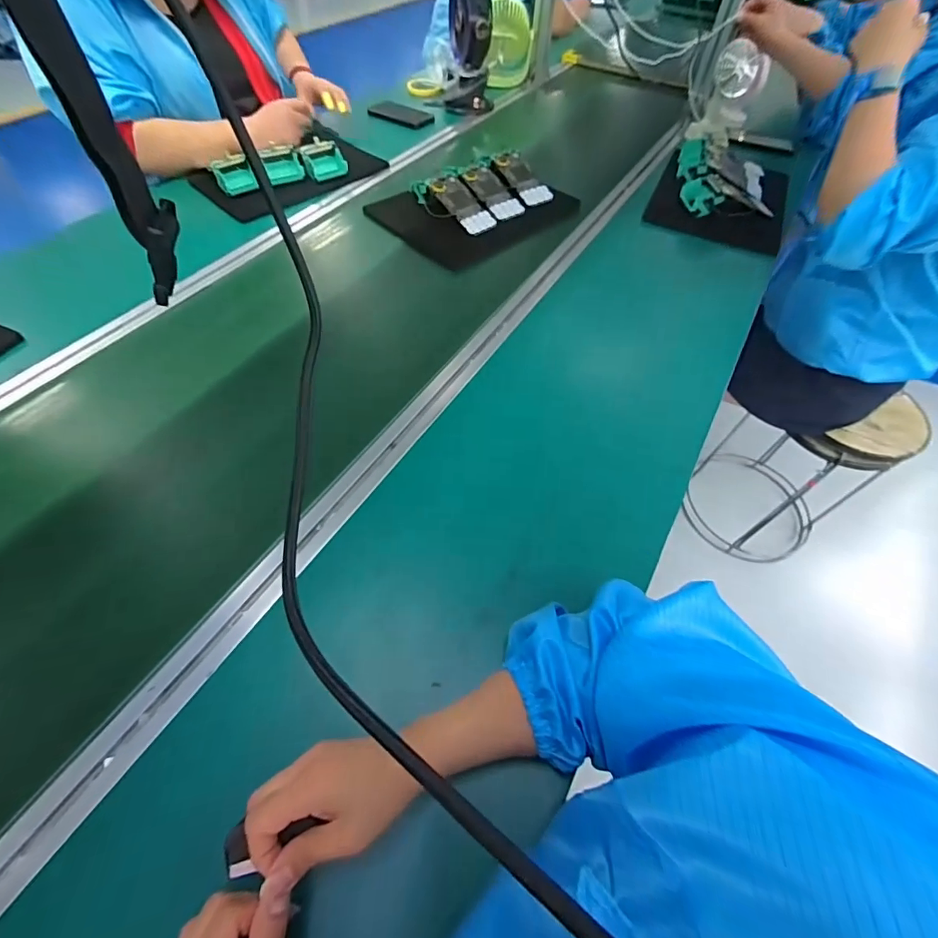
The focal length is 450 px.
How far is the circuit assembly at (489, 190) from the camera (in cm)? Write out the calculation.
Endpoints: (469, 168), (514, 218)
Real size ≈ 12.8 cm
Apparent size = √((514 - 469)² + (218 - 168)²) = 67 px
Depth = focal length × real size / apparent size = 450 × 12.8 / 67 = 86.0 cm
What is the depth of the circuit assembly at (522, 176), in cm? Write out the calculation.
Endpoints: (498, 155), (544, 204)
Real size ≈ 13.6 cm
Apparent size = √((544 - 498)² + (204 - 155)²) = 67 px
Depth = focal length × real size / apparent size = 450 × 13.6 / 67 = 91.3 cm
